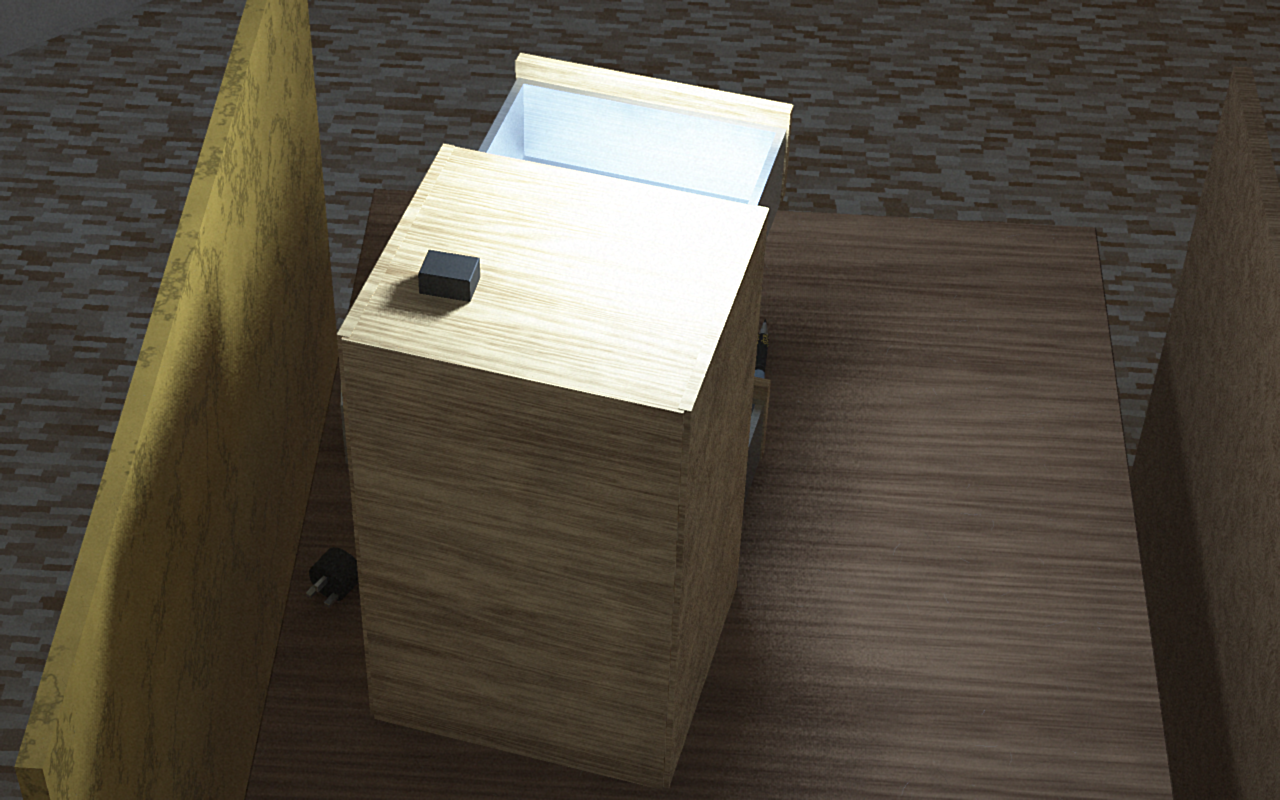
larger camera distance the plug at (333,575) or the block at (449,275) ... plug
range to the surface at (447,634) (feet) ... 7
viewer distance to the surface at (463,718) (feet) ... 7
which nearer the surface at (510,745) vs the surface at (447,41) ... surface at (510,745)
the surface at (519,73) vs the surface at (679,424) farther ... surface at (519,73)
